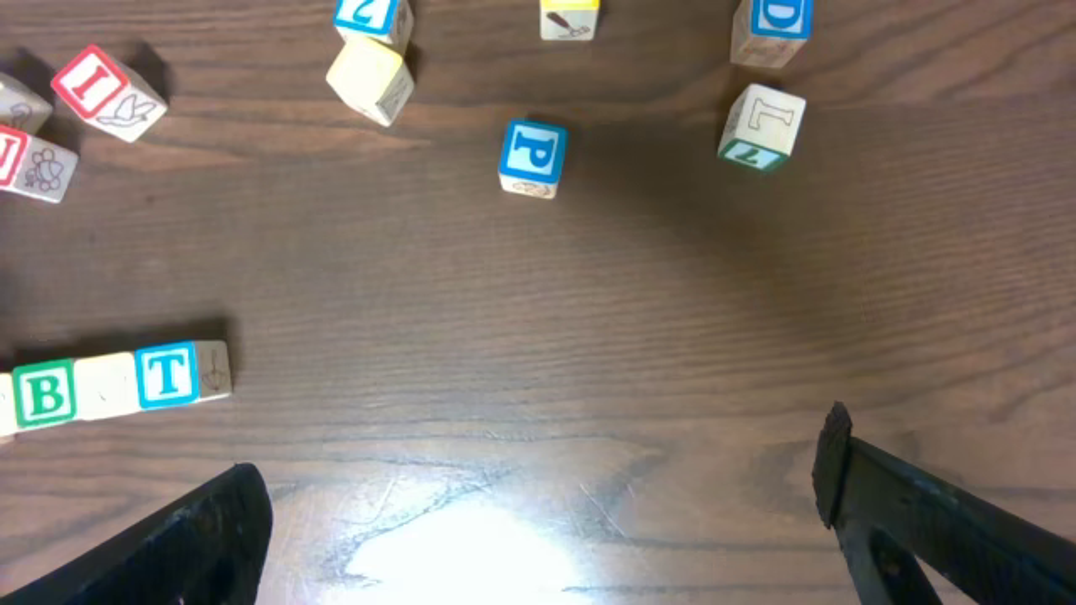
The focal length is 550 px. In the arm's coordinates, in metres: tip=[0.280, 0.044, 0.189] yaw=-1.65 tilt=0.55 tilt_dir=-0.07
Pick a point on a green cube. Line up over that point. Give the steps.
Green cube: pixel (46, 409)
Going straight down, the gripper lands at: (536, 408)
Gap right in the image ≈ -0.240 m
Gap up in the image ≈ -0.001 m
Image right, in the arm's axes = (cos(yaw), sin(yaw)) = (cos(-1.65), sin(-1.65)) = (-0.079, -0.997)
Image up, in the arm's axes = (-sin(yaw), cos(yaw)) = (0.997, -0.079)
Move = gap right × image right + gap up × image up = -0.240 × (-0.079, -0.997) + (-0.001) × (0.997, -0.079) = (0.018, 0.239) m
New position = tip + move = (0.280, 0.044) + (0.018, 0.239) = (0.298, 0.283) m
Distance to move = √(0.018² + 0.239²) = 0.240 m
Lined up before moving (within 0.02 m)? 0.240 ≥ 0.02, so no
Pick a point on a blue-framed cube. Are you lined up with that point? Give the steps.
Blue-framed cube: pixel (535, 142)
Going straight down, the gripper lands at: (536, 408)
Gap right in the image ≈ -0.002 m
Gap up in the image ≈ 0.135 m
Image right, in the arm's axes = (cos(yaw), sin(yaw)) = (cos(-1.65), sin(-1.65)) = (-0.079, -0.997)
Image up, in the arm's axes = (-sin(yaw), cos(yaw)) = (0.997, -0.079)
Move = gap right × image right + gap up × image up = -0.002 × (-0.079, -0.997) + 0.135 × (0.997, -0.079) = (0.135, -0.009) m
New position = tip + move = (0.280, 0.044) + (0.135, -0.009) = (0.415, 0.035) m
Distance to move = √(0.135² + (-0.009)²) = 0.135 m
Lined up (within 0.02 m)? 0.135 ≥ 0.02, so no
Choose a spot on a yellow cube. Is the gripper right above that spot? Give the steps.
Yellow cube: pixel (367, 76)
Going straight down, the gripper lands at: (536, 408)
Gap right in the image ≈ -0.088 m
Gap up in the image ≈ 0.169 m
Image right, in the arm's axes = (cos(yaw), sin(yaw)) = (cos(-1.65), sin(-1.65)) = (-0.079, -0.997)
Image up, in the arm's axes = (-sin(yaw), cos(yaw)) = (0.997, -0.079)
Move = gap right × image right + gap up × image up = -0.088 × (-0.079, -0.997) + 0.169 × (0.997, -0.079) = (0.175, 0.074) m
New position = tip + move = (0.280, 0.044) + (0.175, 0.074) = (0.455, 0.118) m
Distance to move = √(0.175² + 0.074²) = 0.190 m
Lined up (within 0.02 m)? 0.190 ≥ 0.02, so no
